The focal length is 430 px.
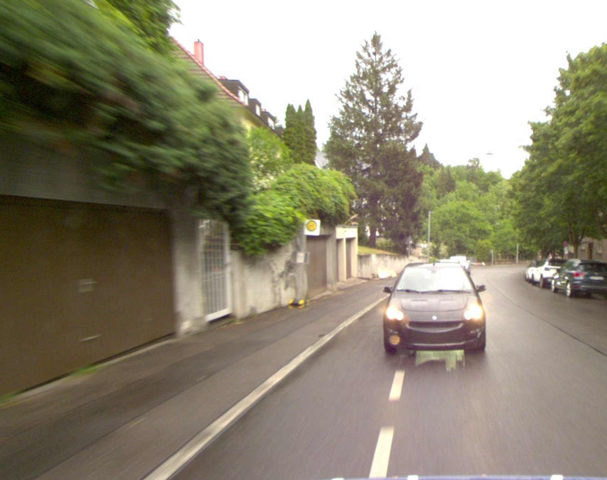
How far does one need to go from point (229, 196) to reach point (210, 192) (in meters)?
0.45

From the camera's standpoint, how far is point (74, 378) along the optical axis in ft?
19.9

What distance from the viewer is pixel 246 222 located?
8.86 meters

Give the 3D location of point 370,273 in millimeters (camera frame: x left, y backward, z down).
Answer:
(-4130, -25030, 1952)

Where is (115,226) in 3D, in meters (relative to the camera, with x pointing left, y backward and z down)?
(2.45, -6.82, -0.16)

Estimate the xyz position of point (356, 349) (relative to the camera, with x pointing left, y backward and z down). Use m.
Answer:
(-1.01, -7.78, 2.01)

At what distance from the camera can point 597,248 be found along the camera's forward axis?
3153 centimetres

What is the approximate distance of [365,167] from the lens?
4265cm

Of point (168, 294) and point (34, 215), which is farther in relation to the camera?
point (168, 294)

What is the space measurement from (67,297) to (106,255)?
806 mm

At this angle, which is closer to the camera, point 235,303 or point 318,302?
point 235,303

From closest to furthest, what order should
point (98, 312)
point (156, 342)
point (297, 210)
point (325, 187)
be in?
point (98, 312), point (156, 342), point (297, 210), point (325, 187)

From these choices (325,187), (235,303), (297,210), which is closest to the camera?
(235,303)

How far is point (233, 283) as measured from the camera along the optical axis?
397 inches

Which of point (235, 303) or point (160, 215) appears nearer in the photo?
point (160, 215)

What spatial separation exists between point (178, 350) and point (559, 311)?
10311 mm

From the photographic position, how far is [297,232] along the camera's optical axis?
12508 mm

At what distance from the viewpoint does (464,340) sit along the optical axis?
6.28m

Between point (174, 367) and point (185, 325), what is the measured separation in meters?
1.45

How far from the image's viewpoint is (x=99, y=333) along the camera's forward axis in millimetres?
6493

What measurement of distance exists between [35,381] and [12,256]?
141cm

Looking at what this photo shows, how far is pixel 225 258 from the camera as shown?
994cm

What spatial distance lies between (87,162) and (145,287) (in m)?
2.63
